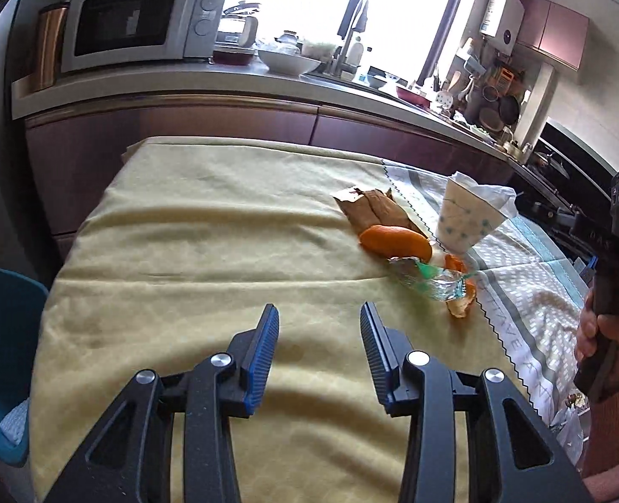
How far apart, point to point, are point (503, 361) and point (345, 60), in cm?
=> 122.5 cm
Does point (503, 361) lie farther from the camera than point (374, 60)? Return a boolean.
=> False
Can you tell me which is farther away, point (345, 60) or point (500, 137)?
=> Point (500, 137)
